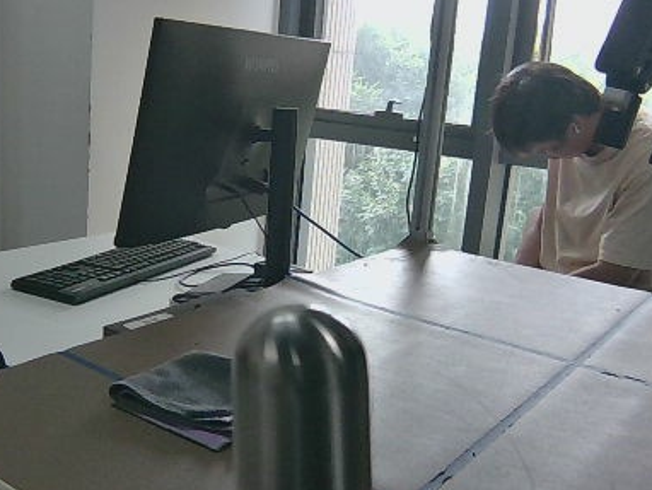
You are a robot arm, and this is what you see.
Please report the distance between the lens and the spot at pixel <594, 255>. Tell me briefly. Roughly 2.04 m from the viewpoint.
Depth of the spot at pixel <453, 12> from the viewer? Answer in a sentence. The depth is 1.33 m.
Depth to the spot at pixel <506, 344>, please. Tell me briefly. 0.97 m or so.
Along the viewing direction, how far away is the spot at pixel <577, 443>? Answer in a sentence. I'd say 0.72 m.
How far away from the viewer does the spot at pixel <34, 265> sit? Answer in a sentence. I'd estimate 1.48 m.
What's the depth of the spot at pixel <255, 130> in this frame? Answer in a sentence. It's about 1.32 m away.
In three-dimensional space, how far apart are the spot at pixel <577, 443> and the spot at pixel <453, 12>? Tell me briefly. Just about 0.82 m.
